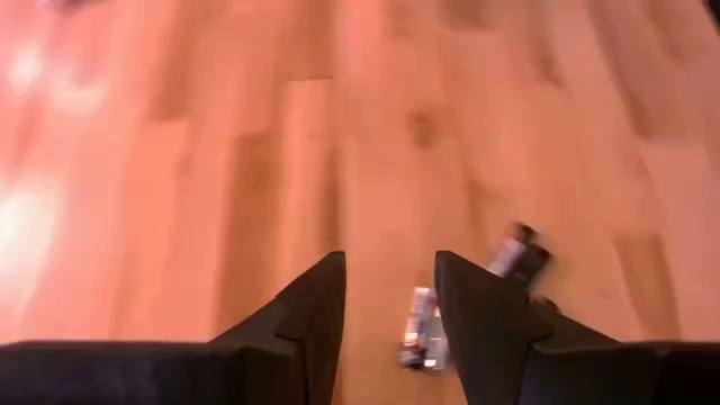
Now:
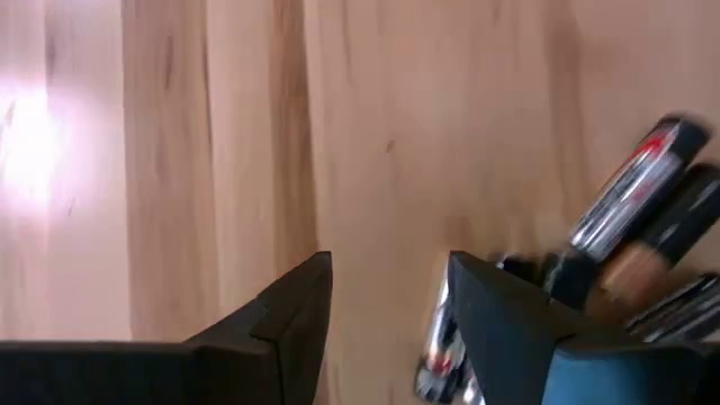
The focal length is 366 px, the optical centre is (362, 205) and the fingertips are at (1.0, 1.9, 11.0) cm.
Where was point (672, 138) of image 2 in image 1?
[515, 233]
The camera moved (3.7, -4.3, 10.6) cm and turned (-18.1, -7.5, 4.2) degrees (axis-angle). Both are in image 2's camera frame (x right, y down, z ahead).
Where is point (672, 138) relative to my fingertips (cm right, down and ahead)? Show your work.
Same point in image 1: (515, 233)
Lens distortion: small
Corrected for the turn = (515, 233) rotated by (18.1, 7.5, -4.2) degrees = (579, 99)
Disparity in x = 579 - 672 = -93 px
Pixels from centre = 579 - 362 = 217 px
Depth = (focal length * move right - pixels from centre * move ahead) / disparity = (366 * 3.7 - 217 * 10.6) / (-93) = (1354.2 - 2300.2) / (-93) = -946 / (-93) = 10.2 cm
Right of the camera ~ 8.8 cm
Down from the camera ~ -1.9 cm
From the fingertips = (right, down, depth) - fingertips = (8.8, -1.9, 10.2) - (1.0, 1.9, 11.0) = (7.8, -3.8, -0.8) cm
If I closed now, would that point be between the fingertips? no
